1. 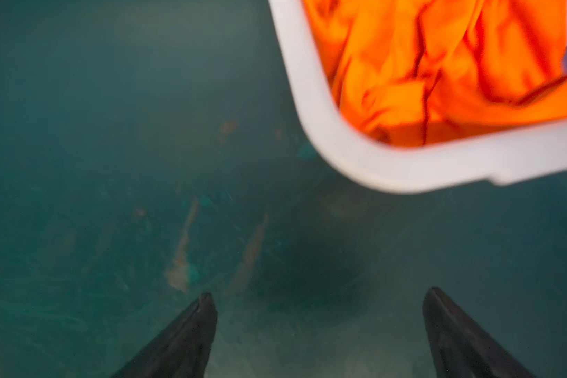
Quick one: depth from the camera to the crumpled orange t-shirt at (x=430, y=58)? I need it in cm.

16.0

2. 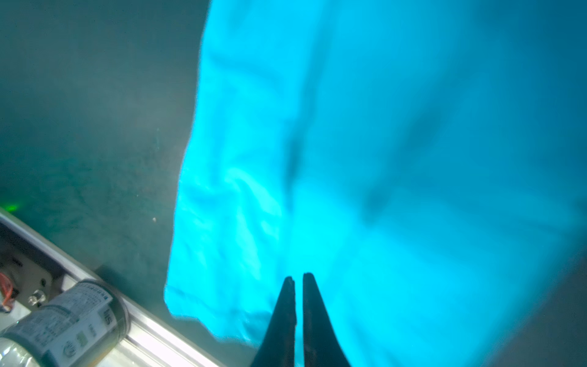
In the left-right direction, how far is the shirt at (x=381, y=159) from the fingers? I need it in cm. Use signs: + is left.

-5.7

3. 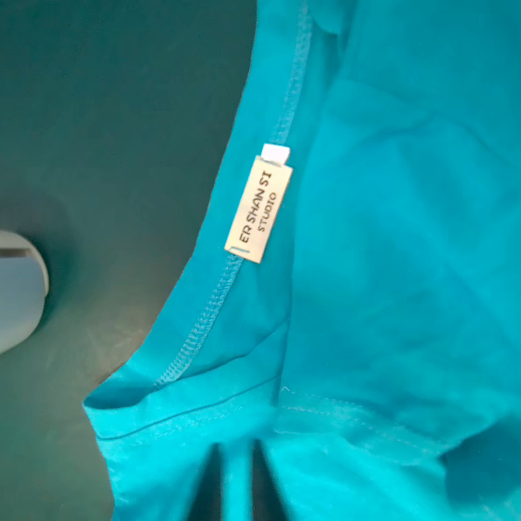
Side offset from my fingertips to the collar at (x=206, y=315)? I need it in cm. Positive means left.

1.2

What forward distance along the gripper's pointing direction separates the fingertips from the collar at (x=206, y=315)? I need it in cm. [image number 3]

3.8

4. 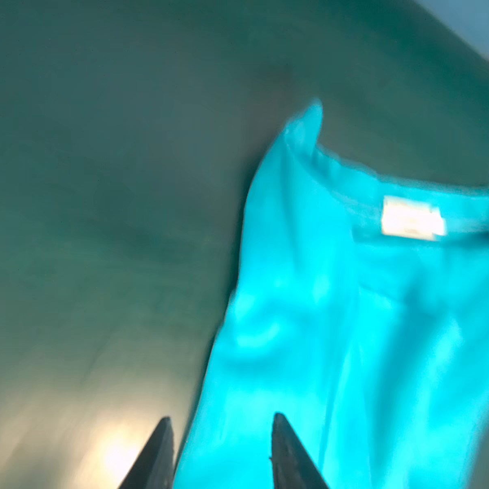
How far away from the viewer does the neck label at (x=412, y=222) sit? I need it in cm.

18.8

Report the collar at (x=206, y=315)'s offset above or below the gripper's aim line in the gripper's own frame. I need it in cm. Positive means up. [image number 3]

1.8

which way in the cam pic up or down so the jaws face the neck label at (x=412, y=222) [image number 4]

up

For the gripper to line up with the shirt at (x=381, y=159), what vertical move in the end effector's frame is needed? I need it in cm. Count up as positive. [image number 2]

3.5

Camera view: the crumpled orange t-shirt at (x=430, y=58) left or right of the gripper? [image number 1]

right

